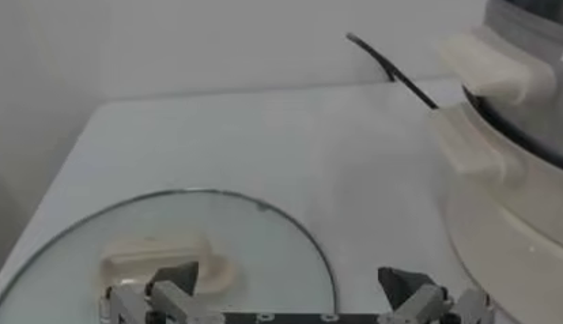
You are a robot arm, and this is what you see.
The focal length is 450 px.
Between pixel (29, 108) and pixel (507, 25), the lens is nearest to pixel (507, 25).
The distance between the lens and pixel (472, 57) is 28.9 cm.
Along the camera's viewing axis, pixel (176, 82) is 66.9 cm out.
